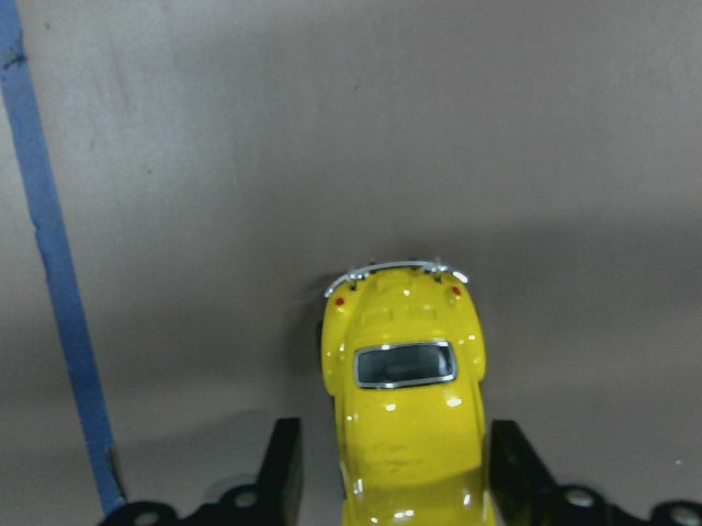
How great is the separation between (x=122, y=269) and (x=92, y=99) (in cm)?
5.5

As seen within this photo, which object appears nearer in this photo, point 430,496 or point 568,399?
point 430,496

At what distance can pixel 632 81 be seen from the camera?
0.501ft

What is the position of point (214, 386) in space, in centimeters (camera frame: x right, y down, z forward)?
(-4.9, 4.3, 17.4)

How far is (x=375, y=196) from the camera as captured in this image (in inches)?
6.35

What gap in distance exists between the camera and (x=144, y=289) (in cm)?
16.9

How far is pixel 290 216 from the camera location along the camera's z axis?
0.536 feet

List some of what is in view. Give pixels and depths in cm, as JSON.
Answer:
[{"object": "car", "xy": [408, 418], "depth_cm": 13.7}]

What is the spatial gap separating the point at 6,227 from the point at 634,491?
0.762ft

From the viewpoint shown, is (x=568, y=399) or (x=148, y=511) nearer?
(x=148, y=511)

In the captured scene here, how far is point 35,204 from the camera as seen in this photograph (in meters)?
0.165

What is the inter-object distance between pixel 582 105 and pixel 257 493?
0.462ft

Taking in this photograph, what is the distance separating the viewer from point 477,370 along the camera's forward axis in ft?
0.472

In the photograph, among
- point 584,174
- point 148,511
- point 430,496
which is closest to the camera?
point 148,511

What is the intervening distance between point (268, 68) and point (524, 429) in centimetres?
14.5

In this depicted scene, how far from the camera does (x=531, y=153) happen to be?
0.157 m

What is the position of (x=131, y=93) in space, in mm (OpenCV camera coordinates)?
(-70, -53, 158)

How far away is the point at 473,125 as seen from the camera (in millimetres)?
156
